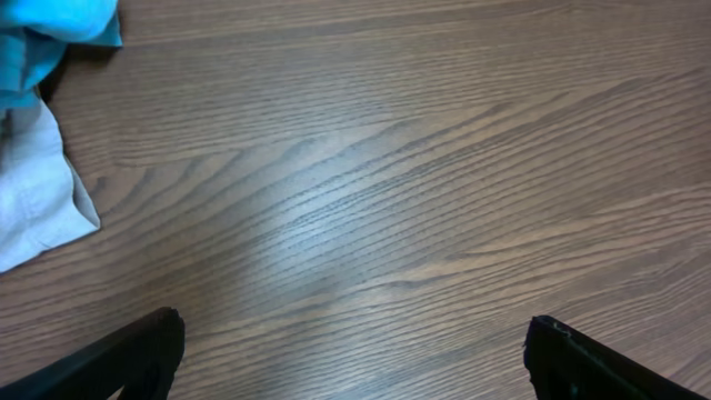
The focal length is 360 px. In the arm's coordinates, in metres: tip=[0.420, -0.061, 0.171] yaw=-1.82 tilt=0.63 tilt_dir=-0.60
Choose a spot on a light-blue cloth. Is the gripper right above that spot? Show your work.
Light-blue cloth: pixel (42, 23)
Where the gripper would land: (295, 277)
Gap right in the picture ≈ -0.144 m
Gap up in the picture ≈ 0.140 m
Picture right, in the arm's axes = (cos(yaw), sin(yaw)) = (cos(-1.82), sin(-1.82)) = (-0.247, -0.969)
Picture up, in the arm's axes = (-sin(yaw), cos(yaw)) = (0.969, -0.247)
Move = gap right * picture right + gap up * picture up = -0.144 * (-0.247, -0.969) + 0.140 * (0.969, -0.247) = (0.171, 0.105) m
Goal = tip + move = (0.420, -0.061) + (0.171, 0.105) = (0.591, 0.044) m
Length of the move = sqrt(0.171^2 + 0.105^2) = 0.201 m
Lined up (within 0.02 m)? 0.201 >= 0.02, so no
